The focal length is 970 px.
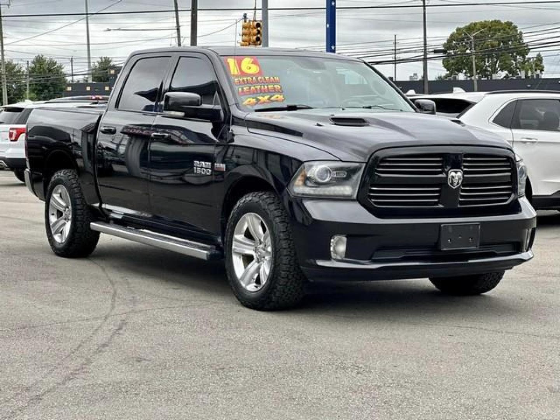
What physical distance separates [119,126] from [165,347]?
3.23m

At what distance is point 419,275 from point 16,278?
3674mm

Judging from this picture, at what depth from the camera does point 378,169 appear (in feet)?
20.9

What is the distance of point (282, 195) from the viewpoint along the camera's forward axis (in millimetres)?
6539

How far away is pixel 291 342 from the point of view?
595 cm

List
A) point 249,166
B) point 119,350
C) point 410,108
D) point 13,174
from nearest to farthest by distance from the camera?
point 119,350
point 249,166
point 410,108
point 13,174

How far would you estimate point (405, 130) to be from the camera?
21.8ft

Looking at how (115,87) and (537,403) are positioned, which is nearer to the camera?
(537,403)

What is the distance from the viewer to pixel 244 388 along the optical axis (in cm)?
494

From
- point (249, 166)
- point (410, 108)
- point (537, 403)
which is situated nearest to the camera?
point (537, 403)

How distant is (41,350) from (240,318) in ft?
4.80

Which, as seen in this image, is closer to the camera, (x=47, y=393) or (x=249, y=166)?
(x=47, y=393)

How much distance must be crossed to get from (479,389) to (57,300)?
3.58 meters

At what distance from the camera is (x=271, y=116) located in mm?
7168

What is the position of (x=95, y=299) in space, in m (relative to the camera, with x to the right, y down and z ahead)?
(-1.39, 0.68, 7.33)

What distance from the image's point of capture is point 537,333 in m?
6.28

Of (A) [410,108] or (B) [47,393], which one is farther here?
(A) [410,108]

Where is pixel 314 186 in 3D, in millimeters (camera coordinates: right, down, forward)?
(226, -154, 6379)

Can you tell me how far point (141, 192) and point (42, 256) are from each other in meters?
1.93

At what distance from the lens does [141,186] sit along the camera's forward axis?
8.20m

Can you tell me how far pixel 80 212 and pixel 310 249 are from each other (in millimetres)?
3580

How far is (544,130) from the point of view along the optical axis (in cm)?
1216

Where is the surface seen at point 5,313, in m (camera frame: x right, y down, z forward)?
(-1.93, 0.73, 6.84)
